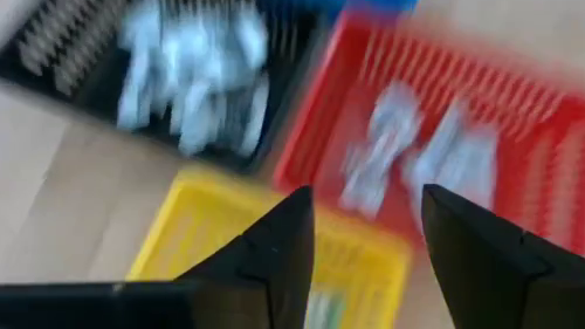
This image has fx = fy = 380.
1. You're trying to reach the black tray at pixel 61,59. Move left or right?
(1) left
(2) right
1
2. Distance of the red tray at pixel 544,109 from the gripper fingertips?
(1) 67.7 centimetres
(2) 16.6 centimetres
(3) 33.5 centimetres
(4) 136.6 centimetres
2
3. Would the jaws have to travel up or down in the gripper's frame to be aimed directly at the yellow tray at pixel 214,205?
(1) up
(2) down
2
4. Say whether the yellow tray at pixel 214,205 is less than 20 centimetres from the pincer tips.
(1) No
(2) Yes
2
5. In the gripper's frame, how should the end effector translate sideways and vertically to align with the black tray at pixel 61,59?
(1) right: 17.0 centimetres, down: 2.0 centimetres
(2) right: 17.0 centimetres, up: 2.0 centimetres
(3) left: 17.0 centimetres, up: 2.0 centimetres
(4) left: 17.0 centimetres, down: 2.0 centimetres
3
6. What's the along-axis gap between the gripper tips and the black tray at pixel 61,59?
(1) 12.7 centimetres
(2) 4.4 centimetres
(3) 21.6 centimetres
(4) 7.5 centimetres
1
